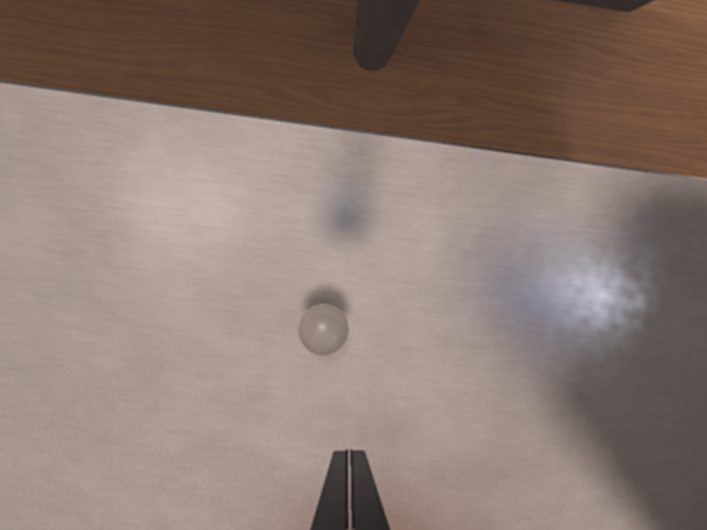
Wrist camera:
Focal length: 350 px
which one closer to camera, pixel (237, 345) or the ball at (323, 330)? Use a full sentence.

Of pixel (237, 345) and the ball at (323, 330), the lower depth value goes to the ball at (323, 330).

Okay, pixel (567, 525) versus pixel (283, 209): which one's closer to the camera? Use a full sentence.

Measured from the camera, the closer of pixel (567, 525) and pixel (283, 209) is pixel (283, 209).

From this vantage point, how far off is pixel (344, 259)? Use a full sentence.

The depth of pixel (344, 259) is 297 mm.

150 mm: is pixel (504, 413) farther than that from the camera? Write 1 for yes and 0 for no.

1

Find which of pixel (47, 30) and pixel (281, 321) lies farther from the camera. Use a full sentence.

In terms of distance to the camera, between pixel (47, 30) and pixel (281, 321) the larger belongs to pixel (47, 30).

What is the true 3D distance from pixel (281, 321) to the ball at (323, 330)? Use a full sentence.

As the crow flies, pixel (281, 321) to the ball at (323, 330) is 59 mm.

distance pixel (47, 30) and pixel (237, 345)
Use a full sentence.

The segment joining pixel (47, 30) and pixel (237, 345) has a length of 966 mm.

